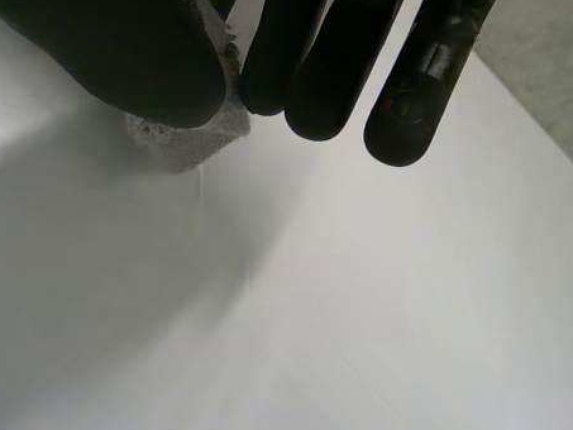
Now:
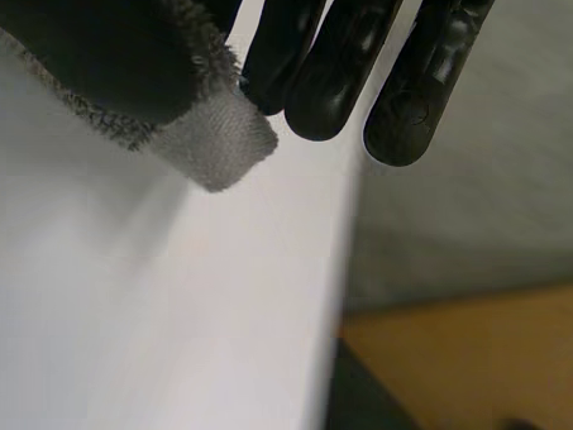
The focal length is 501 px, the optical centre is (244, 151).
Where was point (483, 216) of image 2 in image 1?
out of view
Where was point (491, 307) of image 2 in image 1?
out of view
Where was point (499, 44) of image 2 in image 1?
out of view
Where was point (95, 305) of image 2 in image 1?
out of view
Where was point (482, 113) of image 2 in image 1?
out of view
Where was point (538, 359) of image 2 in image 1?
out of view
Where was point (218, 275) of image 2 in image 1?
out of view
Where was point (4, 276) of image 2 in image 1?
out of view
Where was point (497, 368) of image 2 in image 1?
out of view
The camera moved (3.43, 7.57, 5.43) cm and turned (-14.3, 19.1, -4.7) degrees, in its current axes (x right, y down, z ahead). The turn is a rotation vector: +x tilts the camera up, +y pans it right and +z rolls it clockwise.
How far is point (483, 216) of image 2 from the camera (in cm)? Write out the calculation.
Match in image 1: out of view, so can't triangulate
Depth: about 80.7 cm
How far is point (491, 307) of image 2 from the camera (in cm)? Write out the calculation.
Match in image 1: out of view, so can't triangulate
Depth: about 80.8 cm
